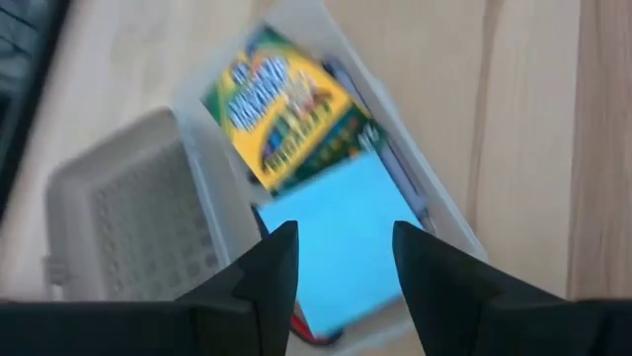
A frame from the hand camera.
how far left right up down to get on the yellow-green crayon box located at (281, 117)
32 mm to the left; 26 mm up

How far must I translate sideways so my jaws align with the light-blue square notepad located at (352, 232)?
7 mm to the right

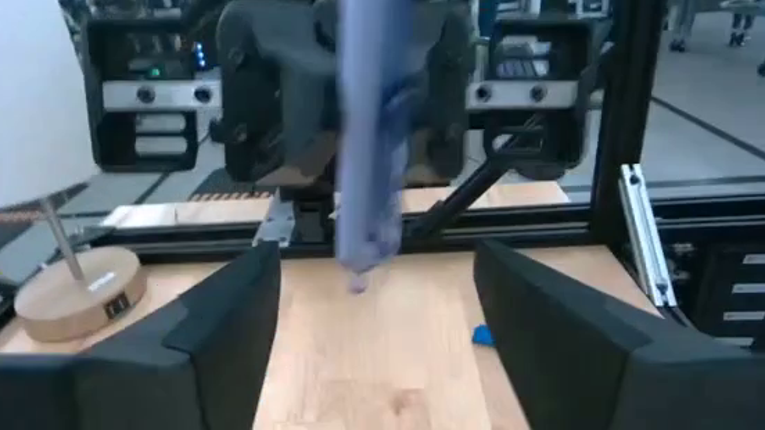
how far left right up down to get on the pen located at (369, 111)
4 mm to the left; 39 mm up

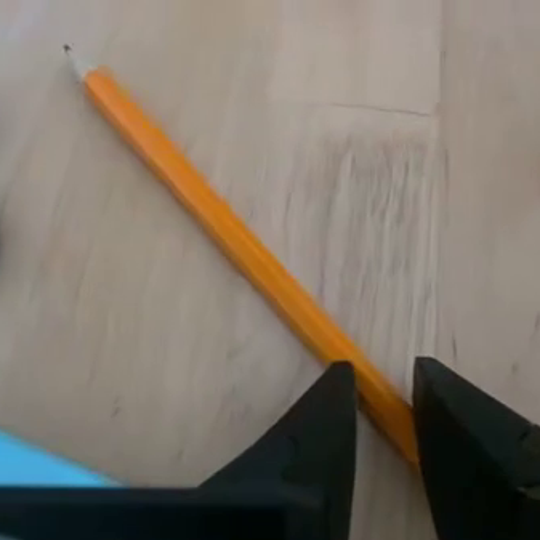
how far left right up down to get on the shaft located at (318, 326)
13 mm to the left; 12 mm up

